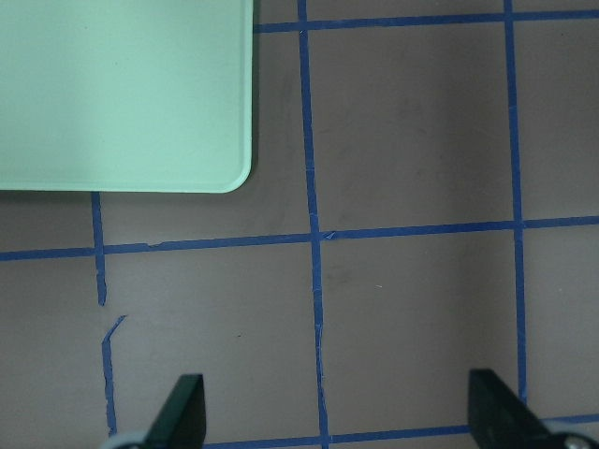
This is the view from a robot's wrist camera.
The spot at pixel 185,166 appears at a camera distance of 487 millimetres.
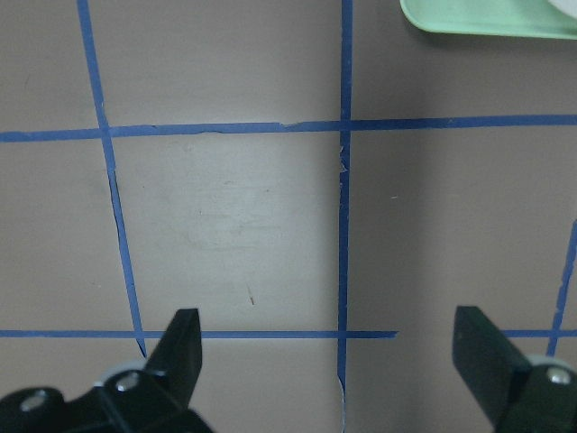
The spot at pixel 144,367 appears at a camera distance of 108 millimetres.
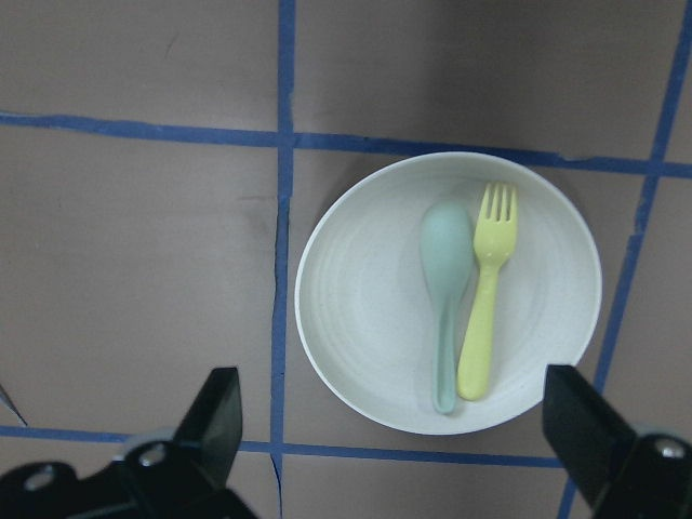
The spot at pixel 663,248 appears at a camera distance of 348 millimetres.
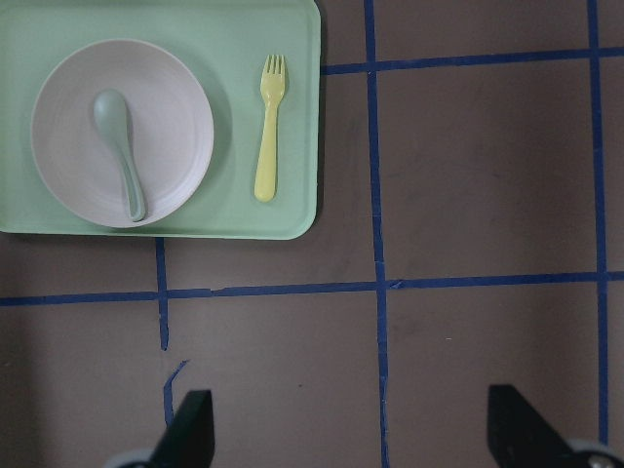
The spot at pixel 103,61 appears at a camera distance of 489 millimetres.
